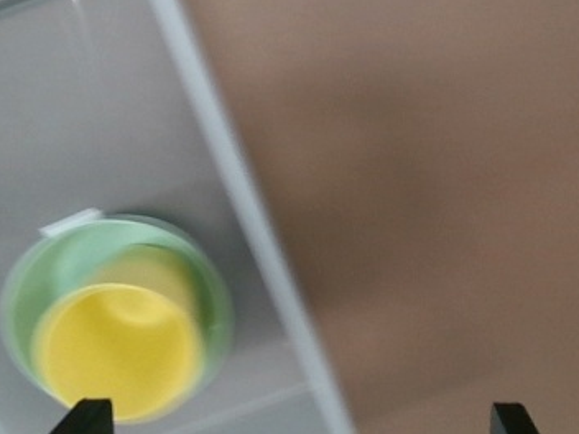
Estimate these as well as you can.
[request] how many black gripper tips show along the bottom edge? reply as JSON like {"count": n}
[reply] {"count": 2}
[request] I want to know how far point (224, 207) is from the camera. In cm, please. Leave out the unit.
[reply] 40.0
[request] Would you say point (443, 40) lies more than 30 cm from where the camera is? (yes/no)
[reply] Yes
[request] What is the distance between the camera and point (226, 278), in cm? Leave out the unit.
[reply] 41.6
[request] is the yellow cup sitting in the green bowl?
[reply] yes, it's in the bowl
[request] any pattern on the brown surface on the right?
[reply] No clear pattern, it looks plain brown with some soft darker shading.
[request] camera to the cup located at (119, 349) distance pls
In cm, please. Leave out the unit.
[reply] 36.2
